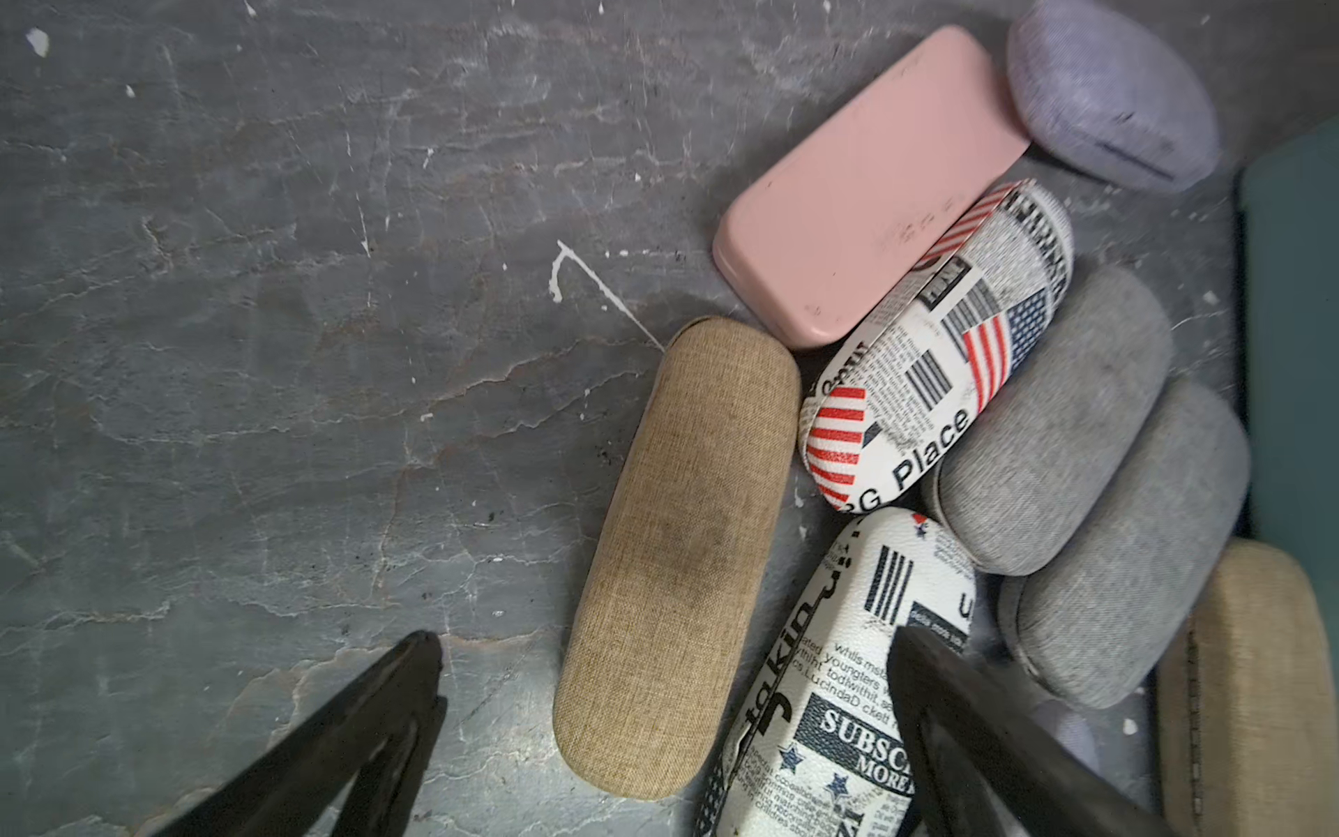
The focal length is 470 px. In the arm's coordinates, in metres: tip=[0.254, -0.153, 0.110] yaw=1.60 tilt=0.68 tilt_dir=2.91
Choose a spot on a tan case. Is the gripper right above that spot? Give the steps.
Tan case: at (681, 566)
Going straight down, the gripper lands at: (627, 596)
Gap right in the image ≈ 0.018 m
Gap up in the image ≈ 0.009 m
Image right, in the arm's axes = (cos(yaw), sin(yaw)) = (cos(1.60), sin(1.60)) = (-0.029, 1.000)
Image up, in the arm's axes = (-sin(yaw), cos(yaw)) = (-1.000, -0.029)
Move = gap right × image right + gap up × image up = 0.018 × (-0.029, 1.000) + 0.009 × (-1.000, -0.029) = (-0.010, 0.018) m
Goal = tip + move = (0.254, -0.153) + (-0.010, 0.018) = (0.244, -0.135) m
Distance to move = √((-0.010)² + 0.018²) = 0.021 m
Lined up (within 0.02 m)? 0.021 ≥ 0.02, so no
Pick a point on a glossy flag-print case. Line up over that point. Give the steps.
Glossy flag-print case: at (936, 347)
Going straight down, the gripper lands at: (627, 596)
Gap right in the image ≈ 0.120 m
Gap up in the image ≈ 0.086 m
Image right, in the arm's axes = (cos(yaw), sin(yaw)) = (cos(1.60), sin(1.60)) = (-0.029, 1.000)
Image up, in the arm's axes = (-sin(yaw), cos(yaw)) = (-1.000, -0.029)
Move = gap right × image right + gap up × image up = 0.120 × (-0.029, 1.000) + 0.086 × (-1.000, -0.029) = (-0.089, 0.118) m
Goal = tip + move = (0.254, -0.153) + (-0.089, 0.118) = (0.165, -0.035) m
Distance to move = √((-0.089)² + 0.118²) = 0.148 m
Lined up before the move (within 0.02 m)? 0.148 ≥ 0.02, so no
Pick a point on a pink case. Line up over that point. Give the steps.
Pink case: at (870, 190)
Going straight down, the gripper lands at: (627, 596)
Gap right in the image ≈ 0.101 m
Gap up in the image ≈ 0.152 m
Image right, in the arm's axes = (cos(yaw), sin(yaw)) = (cos(1.60), sin(1.60)) = (-0.029, 1.000)
Image up, in the arm's axes = (-sin(yaw), cos(yaw)) = (-1.000, -0.029)
Move = gap right × image right + gap up × image up = 0.101 × (-0.029, 1.000) + 0.152 × (-1.000, -0.029) = (-0.155, 0.097) m
Goal = tip + move = (0.254, -0.153) + (-0.155, 0.097) = (0.099, -0.056) m
Distance to move = √((-0.155)² + 0.097²) = 0.183 m
Lined up before the move (within 0.02 m)? 0.183 ≥ 0.02, so no
